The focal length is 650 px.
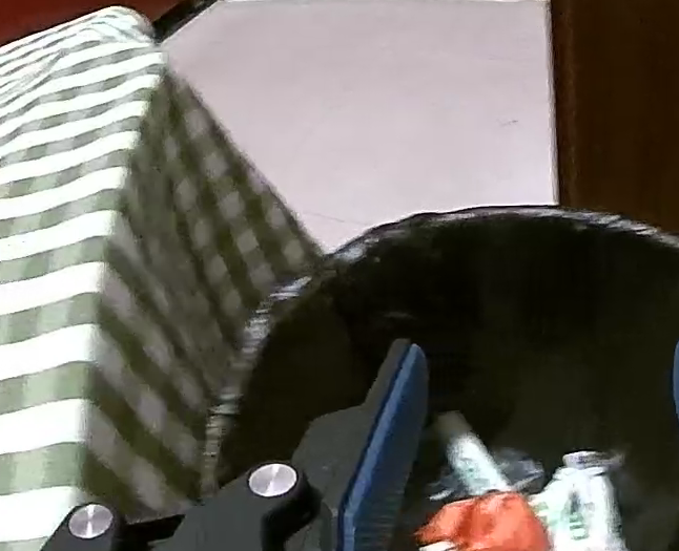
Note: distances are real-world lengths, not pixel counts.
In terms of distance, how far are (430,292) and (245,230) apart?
0.16 meters

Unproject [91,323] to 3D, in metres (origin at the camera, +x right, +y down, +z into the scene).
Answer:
(-0.081, 0.017, 0.198)

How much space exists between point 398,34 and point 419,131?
1.502 ft

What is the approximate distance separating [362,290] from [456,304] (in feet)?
0.14

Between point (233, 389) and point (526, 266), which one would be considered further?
point (526, 266)

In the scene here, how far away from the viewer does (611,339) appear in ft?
0.88

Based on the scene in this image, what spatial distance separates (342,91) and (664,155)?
40.66 inches

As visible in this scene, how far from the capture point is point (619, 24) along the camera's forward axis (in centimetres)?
44.2

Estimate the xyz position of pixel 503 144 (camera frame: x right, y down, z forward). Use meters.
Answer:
(0.308, -0.249, 1.179)

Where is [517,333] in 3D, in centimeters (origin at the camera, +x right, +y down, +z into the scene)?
(8.1, 2.7, 29.0)

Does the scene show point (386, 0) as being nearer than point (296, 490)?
No

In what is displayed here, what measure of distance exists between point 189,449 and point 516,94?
1.21 metres

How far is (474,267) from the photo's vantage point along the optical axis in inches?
10.86

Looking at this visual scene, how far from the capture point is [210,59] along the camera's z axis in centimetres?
175.1

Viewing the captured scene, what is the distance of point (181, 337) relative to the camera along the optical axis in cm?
26.4

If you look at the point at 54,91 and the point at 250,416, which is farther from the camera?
the point at 54,91

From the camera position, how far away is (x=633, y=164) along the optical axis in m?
0.53

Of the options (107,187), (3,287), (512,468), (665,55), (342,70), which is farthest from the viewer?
(342,70)

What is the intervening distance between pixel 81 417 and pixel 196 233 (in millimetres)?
193

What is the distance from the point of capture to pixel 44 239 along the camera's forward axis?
0.777 feet

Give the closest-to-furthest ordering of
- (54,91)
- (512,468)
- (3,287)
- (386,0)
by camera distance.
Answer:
(3,287) < (512,468) < (54,91) < (386,0)

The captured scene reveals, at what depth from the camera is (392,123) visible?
1311mm

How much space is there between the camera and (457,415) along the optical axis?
31.7 cm
